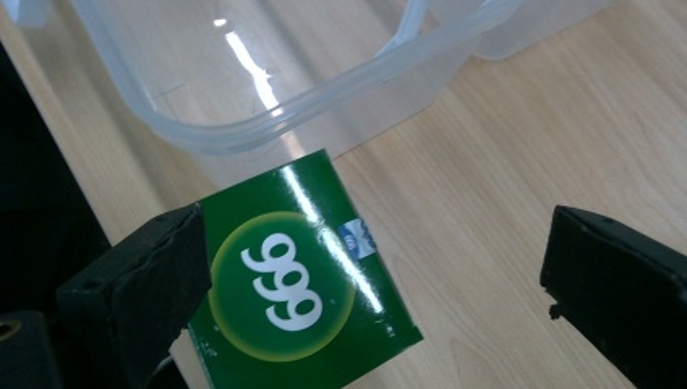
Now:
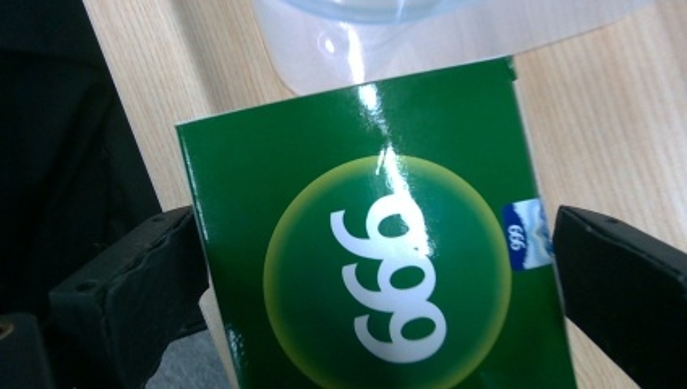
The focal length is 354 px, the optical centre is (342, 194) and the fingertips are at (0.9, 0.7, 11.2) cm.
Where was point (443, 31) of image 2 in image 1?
[315, 133]
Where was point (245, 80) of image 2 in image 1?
[190, 193]
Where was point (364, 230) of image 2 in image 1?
[261, 257]
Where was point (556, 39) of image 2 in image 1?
[396, 122]
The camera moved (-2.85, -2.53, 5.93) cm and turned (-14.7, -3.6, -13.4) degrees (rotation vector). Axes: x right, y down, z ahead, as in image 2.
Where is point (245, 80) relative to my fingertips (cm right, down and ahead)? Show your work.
Same point in image 1: (190, 193)
Lens distortion: small
With the camera's turn undone = (190, 193) rotated by (14.7, 3.6, 13.4) degrees = (224, 68)
Shift in x = 224 − 245 = -21 px
Pixels from centre = 224 − 342 = -118 px
Depth = (focal length × move right − pixels from centre × move ahead) ÷ shift = (354 × (-2.85) − (-118) × 5.93) ÷ (-21) = (-1008.9 − (-699.74)) ÷ (-21) = -309.16 ÷ (-21) = 14.7 cm
Right of the camera = (x − centre x) × depth ÷ focal length = (245 − 342) × 14.7 ÷ 354 = -4.0 cm
Down from the camera = (y − centre y) × depth ÷ focal length = (80 − 194) × 14.7 ÷ 354 = -4.7 cm
From the fingertips = (right, down, depth) − fingertips = (-4.0, -4.7, 14.7) − (0.9, 0.7, 11.2) = (-4.9, -5.4, 3.5) cm
Between the fingers? no
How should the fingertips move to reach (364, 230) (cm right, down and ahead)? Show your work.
Same point in image 1: (261, 257)
Lens distortion: small
With the camera's turn undone = (261, 257) rotated by (14.7, 3.6, 13.4) degrees = (283, 149)
Shift in x = 283 − 364 = -81 px
Pixels from centre = 283 − 342 = -59 px
Depth = (focal length × move right − pixels from centre × move ahead) ÷ shift = (354 × (-2.85) − (-59) × 5.93) ÷ (-81) = (-1008.9 − (-349.87)) ÷ (-81) = -659.03 ÷ (-81) = 8.1 cm
Right of the camera = (x − centre x) × depth ÷ focal length = (364 − 342) × 8.1 ÷ 354 = 0.5 cm
Down from the camera = (y − centre y) × depth ÷ focal length = (230 − 194) × 8.1 ÷ 354 = 0.8 cm
From the fingertips = (right, down, depth) − fingertips = (0.5, 0.8, 8.1) − (0.9, 0.7, 11.2) = (-0.4, 0.1, -3.1) cm
Between the fingers? maybe
